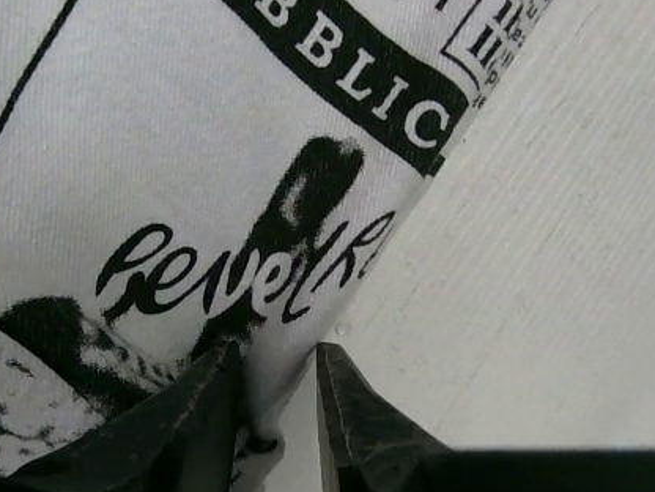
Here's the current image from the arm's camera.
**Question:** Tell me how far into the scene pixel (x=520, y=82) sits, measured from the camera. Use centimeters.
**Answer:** Seen from the camera, pixel (x=520, y=82) lies at a depth of 15.7 cm.

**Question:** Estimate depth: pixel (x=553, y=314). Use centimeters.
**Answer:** Relative to the camera, pixel (x=553, y=314) sits at a depth of 17.9 cm.

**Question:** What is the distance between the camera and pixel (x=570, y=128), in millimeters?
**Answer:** The camera is separated from pixel (x=570, y=128) by 165 mm.

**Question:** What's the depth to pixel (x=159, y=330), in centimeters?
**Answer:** Pixel (x=159, y=330) has a depth from the camera of 14.1 cm.

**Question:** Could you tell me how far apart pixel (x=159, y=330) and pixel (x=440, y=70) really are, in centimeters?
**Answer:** Between pixel (x=159, y=330) and pixel (x=440, y=70), the distance is 8.9 cm.

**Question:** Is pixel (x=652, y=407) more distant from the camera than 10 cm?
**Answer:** Yes.

